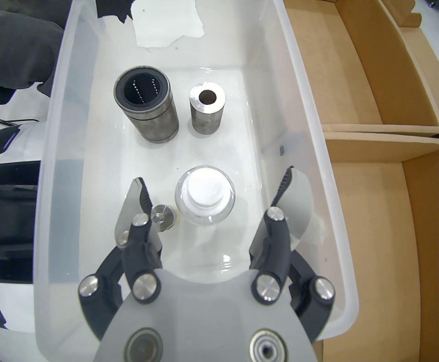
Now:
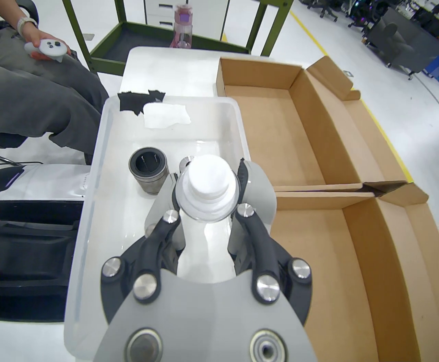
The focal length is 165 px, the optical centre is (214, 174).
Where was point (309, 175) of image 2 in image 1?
[364, 118]
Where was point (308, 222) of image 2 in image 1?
[360, 179]
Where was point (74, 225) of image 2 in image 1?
hidden
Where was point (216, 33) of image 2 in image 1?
out of view
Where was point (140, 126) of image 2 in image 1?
[131, 45]
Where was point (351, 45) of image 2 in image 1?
out of view
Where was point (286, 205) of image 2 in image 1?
[338, 154]
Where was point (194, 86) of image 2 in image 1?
out of view
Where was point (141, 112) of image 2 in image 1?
[128, 16]
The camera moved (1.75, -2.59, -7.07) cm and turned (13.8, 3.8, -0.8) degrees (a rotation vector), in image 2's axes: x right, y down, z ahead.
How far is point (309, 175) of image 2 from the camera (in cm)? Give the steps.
Same point in image 1: (364, 118)
Lens distortion: too large to triangulate
Estimated depth ≈ 33.6 cm
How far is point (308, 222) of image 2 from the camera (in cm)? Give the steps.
Same point in image 1: (360, 179)
Lens distortion: too large to triangulate
Estimated depth ≈ 29.2 cm
